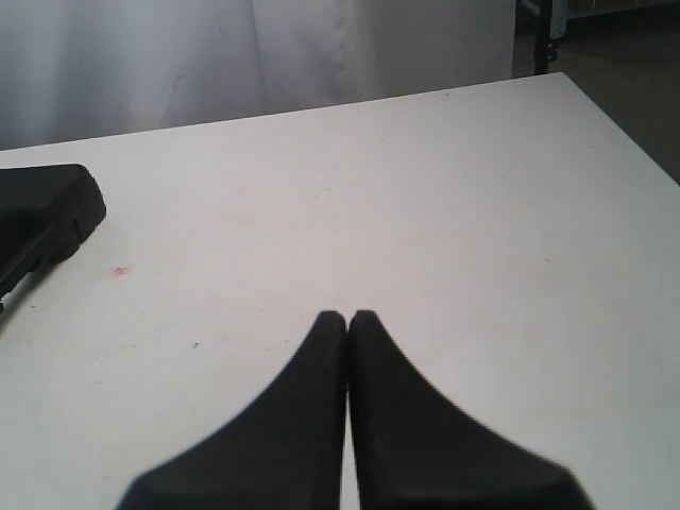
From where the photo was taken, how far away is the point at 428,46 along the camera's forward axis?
77.2cm

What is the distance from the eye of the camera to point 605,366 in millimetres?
313

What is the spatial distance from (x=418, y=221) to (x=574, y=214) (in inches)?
5.00

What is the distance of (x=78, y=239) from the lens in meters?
0.480

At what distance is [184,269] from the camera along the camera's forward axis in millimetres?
441

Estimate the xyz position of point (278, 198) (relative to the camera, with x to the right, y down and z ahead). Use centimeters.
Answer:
(-5.9, -3.5, 51.5)

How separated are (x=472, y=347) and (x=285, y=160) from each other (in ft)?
1.052

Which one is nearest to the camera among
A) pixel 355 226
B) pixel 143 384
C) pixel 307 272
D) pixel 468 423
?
pixel 468 423

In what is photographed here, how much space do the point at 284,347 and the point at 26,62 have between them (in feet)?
2.234

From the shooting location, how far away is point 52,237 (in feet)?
1.460

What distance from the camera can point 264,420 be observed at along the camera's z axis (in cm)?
7.2

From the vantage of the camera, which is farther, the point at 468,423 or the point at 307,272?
the point at 307,272

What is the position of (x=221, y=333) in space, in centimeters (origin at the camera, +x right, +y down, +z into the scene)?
(-8.4, 7.1, 37.5)

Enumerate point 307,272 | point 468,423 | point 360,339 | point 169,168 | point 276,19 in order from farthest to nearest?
point 276,19 → point 169,168 → point 307,272 → point 360,339 → point 468,423

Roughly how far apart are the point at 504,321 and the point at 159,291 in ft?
0.863

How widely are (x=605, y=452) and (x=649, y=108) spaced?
6.523 ft

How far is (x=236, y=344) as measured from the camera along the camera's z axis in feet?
1.192

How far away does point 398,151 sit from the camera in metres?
0.562

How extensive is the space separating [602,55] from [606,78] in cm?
26.9

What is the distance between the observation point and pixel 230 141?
0.634 m

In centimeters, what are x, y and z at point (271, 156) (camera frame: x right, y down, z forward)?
(-7.6, -8.6, 58.9)

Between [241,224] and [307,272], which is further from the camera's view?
[241,224]

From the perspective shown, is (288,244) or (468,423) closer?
(468,423)
